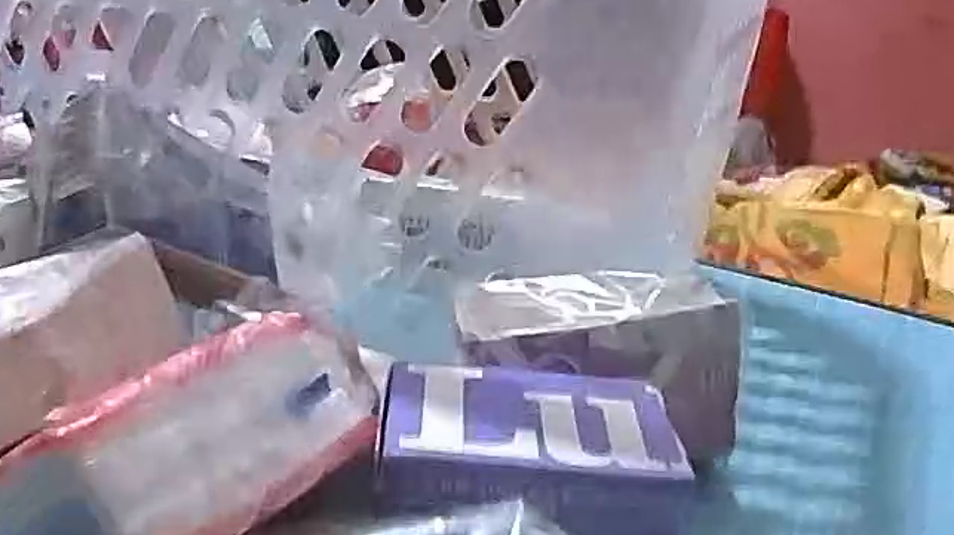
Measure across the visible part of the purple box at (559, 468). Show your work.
Actual size: about 5.6 cm
Edge pixels: (390, 375), (680, 534)
Size in pixels = sqrt((680 - 390)^2 + (534 - 375)^2) = 331 px
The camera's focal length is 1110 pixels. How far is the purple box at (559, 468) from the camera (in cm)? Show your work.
Distance = focal length * actual size / size in pixels = 1110 * 5.6 / 331 = 18.8 cm
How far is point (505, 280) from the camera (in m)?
0.261
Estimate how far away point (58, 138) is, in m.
0.220
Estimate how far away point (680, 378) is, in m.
0.237
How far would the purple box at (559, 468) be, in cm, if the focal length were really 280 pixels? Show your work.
Distance = focal length * actual size / size in pixels = 280 * 5.6 / 331 = 4.7 cm
